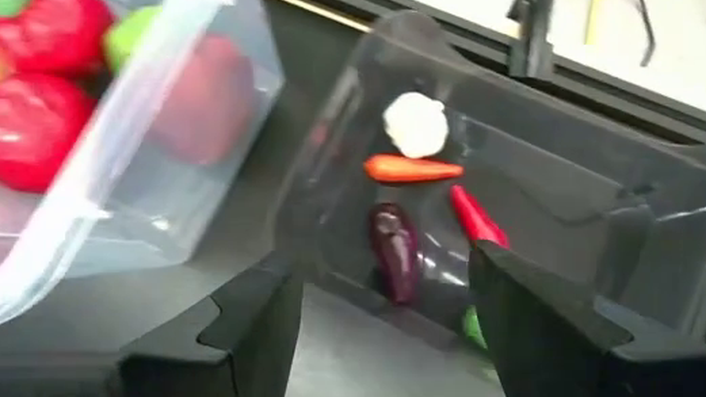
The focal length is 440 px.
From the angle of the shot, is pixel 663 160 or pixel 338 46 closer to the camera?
pixel 663 160

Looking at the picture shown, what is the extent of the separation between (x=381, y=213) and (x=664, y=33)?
4.258ft

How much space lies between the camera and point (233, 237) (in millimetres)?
282

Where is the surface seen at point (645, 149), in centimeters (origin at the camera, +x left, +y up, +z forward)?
(-17.3, 2.9, 25.7)

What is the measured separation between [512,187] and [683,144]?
105 mm

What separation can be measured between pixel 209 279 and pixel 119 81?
16.4 centimetres

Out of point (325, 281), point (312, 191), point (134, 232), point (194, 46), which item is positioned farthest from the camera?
point (325, 281)

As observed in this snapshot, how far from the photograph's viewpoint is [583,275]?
26.0 centimetres

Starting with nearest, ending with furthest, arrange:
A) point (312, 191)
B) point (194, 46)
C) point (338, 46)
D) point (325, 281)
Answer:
point (194, 46) → point (312, 191) → point (325, 281) → point (338, 46)

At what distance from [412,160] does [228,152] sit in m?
0.11

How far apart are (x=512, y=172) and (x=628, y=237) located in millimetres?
77

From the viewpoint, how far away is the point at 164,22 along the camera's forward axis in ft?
0.47

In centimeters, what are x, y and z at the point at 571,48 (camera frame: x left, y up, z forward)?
(-13.8, 9.5, 27.6)

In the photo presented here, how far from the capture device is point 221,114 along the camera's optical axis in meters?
0.24

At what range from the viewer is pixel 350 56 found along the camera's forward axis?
300 millimetres

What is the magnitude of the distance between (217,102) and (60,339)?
0.609 feet

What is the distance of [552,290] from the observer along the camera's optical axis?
0.252ft

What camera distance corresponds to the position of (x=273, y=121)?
0.29 meters

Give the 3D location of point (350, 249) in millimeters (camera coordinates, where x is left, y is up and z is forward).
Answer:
(2, -31, 273)

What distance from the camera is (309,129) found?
29.2cm

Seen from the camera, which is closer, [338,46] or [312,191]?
[312,191]

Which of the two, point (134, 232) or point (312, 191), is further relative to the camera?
point (312, 191)

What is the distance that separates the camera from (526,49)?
0.867 ft
